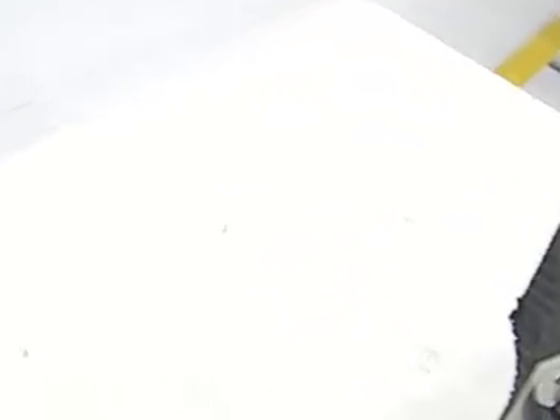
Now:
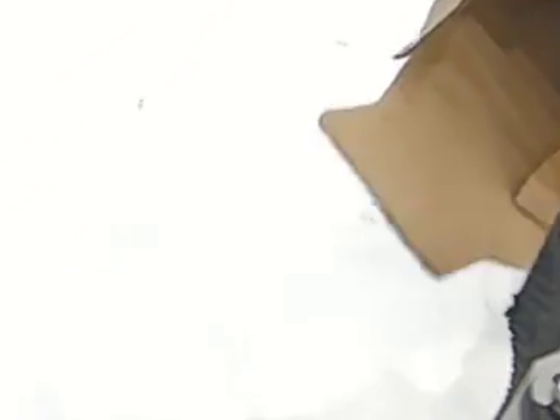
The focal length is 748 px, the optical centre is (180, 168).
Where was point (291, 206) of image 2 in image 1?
[354, 345]
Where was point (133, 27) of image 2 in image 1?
[224, 167]
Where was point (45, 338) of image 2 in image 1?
[114, 412]
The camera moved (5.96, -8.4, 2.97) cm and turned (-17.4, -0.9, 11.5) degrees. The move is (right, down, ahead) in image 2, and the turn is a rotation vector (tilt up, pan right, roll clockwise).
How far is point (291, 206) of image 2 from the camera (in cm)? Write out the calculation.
Same point in image 1: (354, 345)
Lens distortion: small
Without the rotation = (354, 345) rotated by (17.4, 0.9, -11.5) degrees = (372, 78)
Shift in y = 78 − 206 = -128 px
Pixels from centre = 78 − 168 = -90 px
Depth = (focal length × move down − pixels from centre × move ahead) ÷ shift = (748 × (-8.4) − (-90) × 2.97) ÷ (-128) = (-6283.2 − (-267.3)) ÷ (-128) = -6015.9 ÷ (-128) = 47.0 cm
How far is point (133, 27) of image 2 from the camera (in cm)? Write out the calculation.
Same point in image 1: (224, 167)
Lens distortion: small
Without the rotation = (224, 167) rotated by (17.4, 0.9, -11.5) degrees = (213, -77)
Shift in y = -77 − 27 = -104 px
Pixels from centre = -77 − 168 = -245 px
Depth = (focal length × move down − pixels from centre × move ahead) ÷ shift = (748 × (-8.4) − (-245) × 2.97) ÷ (-104) = (-6283.2 − (-727.65)) ÷ (-104) = -5555.55 ÷ (-104) = 53.4 cm
